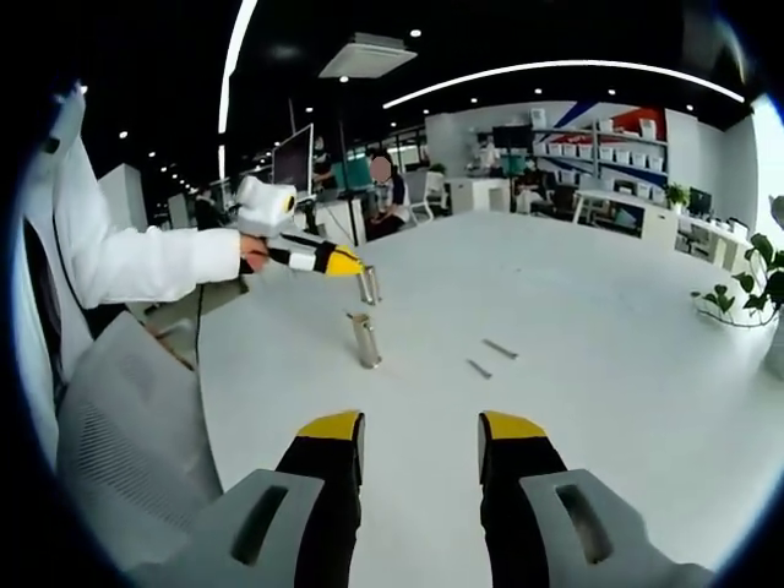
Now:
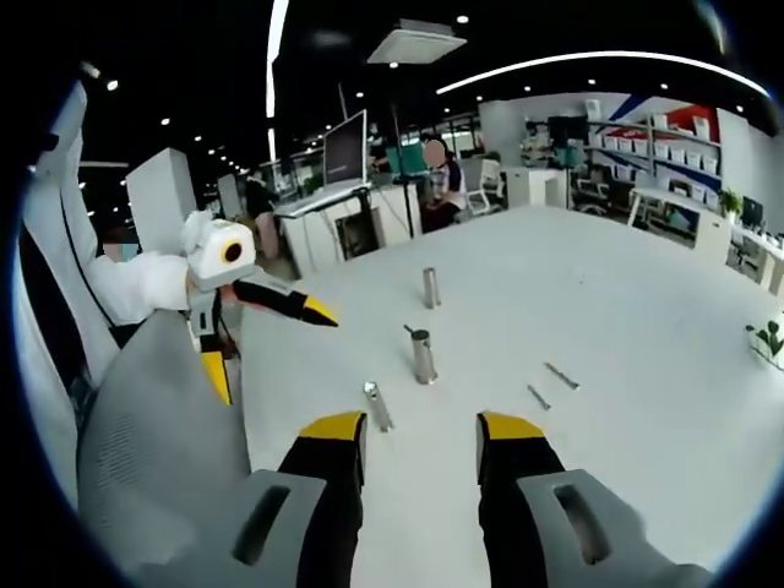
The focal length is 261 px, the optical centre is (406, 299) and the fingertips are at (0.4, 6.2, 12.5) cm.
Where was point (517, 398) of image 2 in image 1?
[458, 372]
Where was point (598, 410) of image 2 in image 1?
[541, 377]
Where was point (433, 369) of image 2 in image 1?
[376, 354]
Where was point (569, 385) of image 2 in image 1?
[507, 356]
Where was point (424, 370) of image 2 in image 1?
[368, 356]
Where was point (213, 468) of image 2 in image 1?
[175, 459]
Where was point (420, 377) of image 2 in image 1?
[365, 362]
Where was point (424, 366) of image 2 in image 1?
[368, 352]
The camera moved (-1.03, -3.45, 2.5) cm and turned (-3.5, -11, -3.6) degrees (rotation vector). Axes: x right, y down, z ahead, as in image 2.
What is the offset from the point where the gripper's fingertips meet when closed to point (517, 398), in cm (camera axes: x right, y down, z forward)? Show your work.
In image 1: (458, 372)
Lens distortion: too large to triangulate
Depth: about 24.2 cm
Right of the camera: about 11.6 cm
Down from the camera: about 10.3 cm
From the fingertips = (right, down, depth) - fingertips = (11.6, 10.3, 24.2) - (0.4, 6.2, 12.5) = (11.2, 4.1, 11.7) cm
Between the fingers? no
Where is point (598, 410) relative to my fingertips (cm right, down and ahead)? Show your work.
In image 1: (541, 377)
Lens distortion: too large to triangulate
Depth: about 19.8 cm
Right of the camera: about 19.9 cm
Down from the camera: about 11.6 cm
From the fingertips = (right, down, depth) - fingertips = (19.9, 11.6, 19.8) - (0.4, 6.2, 12.5) = (19.5, 5.4, 7.3) cm
Between the fingers? no
